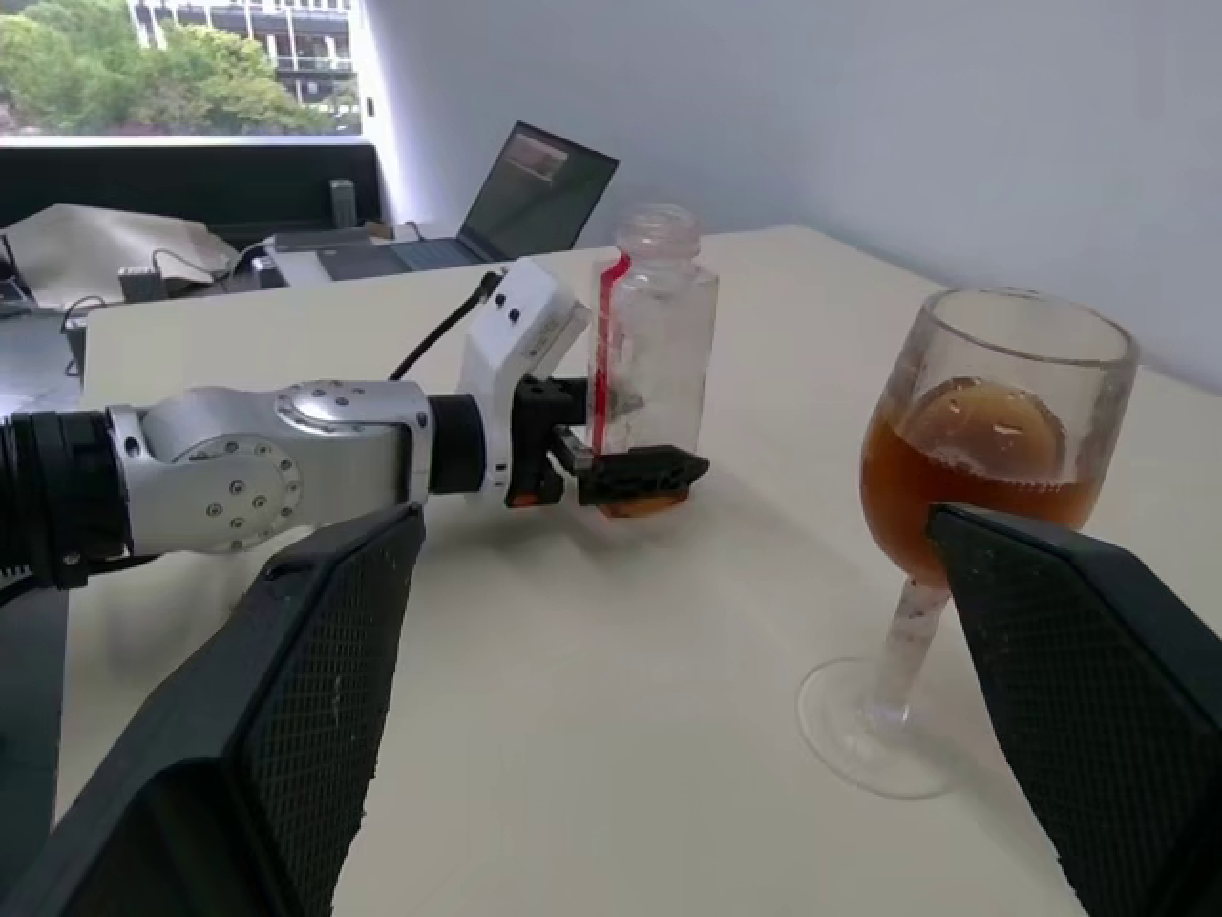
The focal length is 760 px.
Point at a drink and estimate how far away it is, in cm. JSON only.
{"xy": [982, 444], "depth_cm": 21.3}
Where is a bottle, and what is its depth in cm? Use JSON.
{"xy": [655, 316], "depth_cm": 35.4}
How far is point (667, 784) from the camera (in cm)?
27.5
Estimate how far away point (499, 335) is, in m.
0.341
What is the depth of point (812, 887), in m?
0.246
